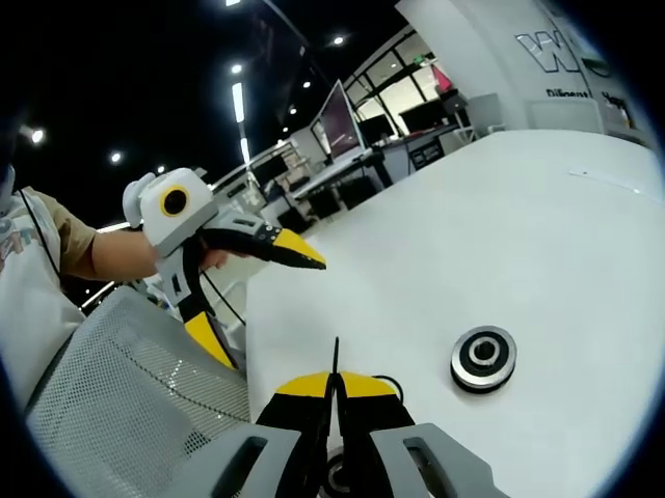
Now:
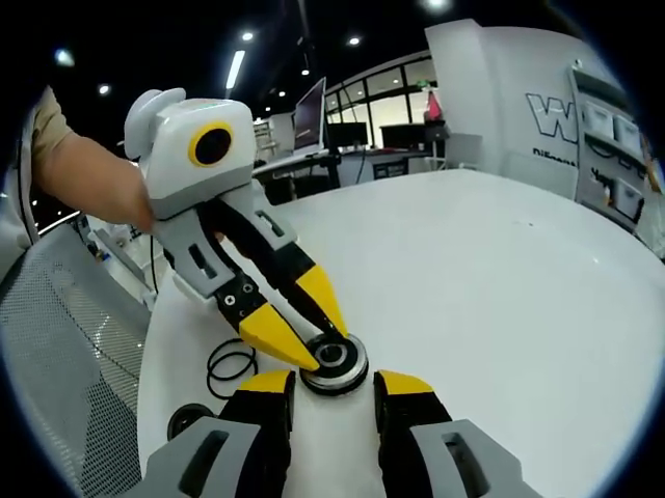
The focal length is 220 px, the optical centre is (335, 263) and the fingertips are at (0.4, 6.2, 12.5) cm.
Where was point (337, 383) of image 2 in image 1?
[495, 381]
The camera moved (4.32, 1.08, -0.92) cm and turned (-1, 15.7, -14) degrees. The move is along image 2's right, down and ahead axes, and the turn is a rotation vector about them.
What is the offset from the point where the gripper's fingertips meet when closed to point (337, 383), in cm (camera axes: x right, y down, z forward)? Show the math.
In image 1: (495, 381)
Lens distortion: too large to triangulate
Estimated depth ≈ 10.9 cm
Right of the camera ≈ 0.2 cm
Down from the camera ≈ 6.6 cm
From the fingertips = (right, down, depth) - fingertips = (0.2, 6.6, 10.9) - (0.4, 6.2, 12.5) = (-0.2, 0.4, -1.6) cm
Between the fingers? yes
